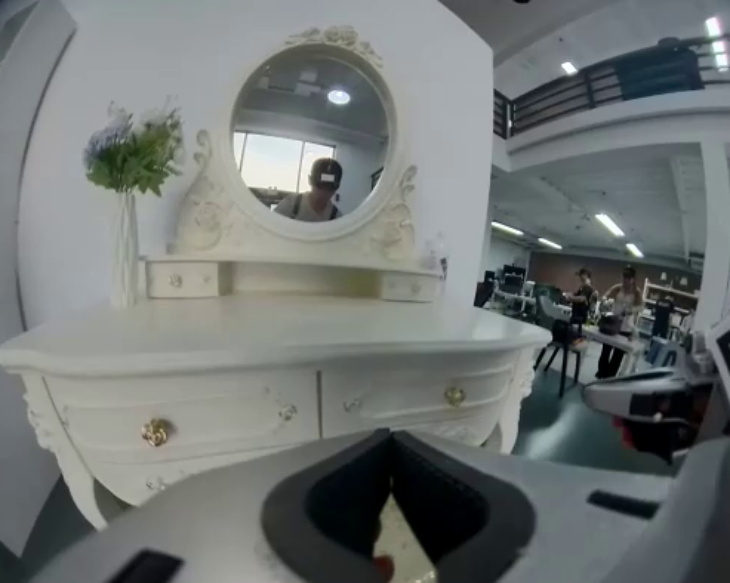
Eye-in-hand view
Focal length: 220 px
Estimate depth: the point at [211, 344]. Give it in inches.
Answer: 8.6 inches.
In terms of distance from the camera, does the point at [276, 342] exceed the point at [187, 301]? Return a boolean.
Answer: False
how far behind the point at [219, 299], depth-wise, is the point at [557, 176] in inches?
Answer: 76.8 inches.
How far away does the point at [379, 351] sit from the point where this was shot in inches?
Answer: 10.2 inches.
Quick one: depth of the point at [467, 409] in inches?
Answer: 12.1 inches.
